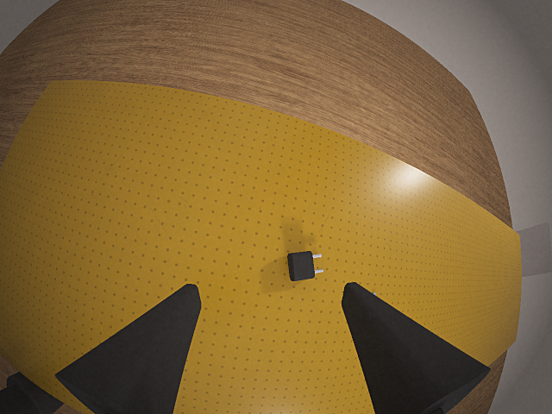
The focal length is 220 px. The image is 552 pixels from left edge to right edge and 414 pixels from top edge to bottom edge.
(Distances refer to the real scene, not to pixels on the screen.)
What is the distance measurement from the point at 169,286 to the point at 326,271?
0.636ft

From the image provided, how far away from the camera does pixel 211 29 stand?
1.427 meters

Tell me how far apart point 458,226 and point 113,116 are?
0.710 metres

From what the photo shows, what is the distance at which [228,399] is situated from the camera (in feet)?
0.623

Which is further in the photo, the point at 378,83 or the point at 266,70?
the point at 378,83

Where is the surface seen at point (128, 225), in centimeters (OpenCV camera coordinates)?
(-17.7, 2.2, 21.9)

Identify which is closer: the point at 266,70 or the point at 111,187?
the point at 111,187

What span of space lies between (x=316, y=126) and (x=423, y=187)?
0.838 feet

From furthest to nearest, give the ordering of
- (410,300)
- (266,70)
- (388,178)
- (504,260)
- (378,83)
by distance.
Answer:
1. (378,83)
2. (266,70)
3. (504,260)
4. (388,178)
5. (410,300)

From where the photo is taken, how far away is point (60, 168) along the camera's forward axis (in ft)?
0.665

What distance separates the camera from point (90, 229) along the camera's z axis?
202 mm

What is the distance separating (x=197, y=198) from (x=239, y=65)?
1.518 m

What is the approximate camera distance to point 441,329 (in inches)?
11.77

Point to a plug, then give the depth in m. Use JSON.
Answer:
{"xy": [302, 266], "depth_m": 0.244}

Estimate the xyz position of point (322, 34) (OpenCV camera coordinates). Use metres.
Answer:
(0.501, -1.869, 1.820)

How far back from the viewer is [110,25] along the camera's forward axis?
118.9cm

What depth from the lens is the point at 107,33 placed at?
1155 mm

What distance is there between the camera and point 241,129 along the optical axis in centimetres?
29.3
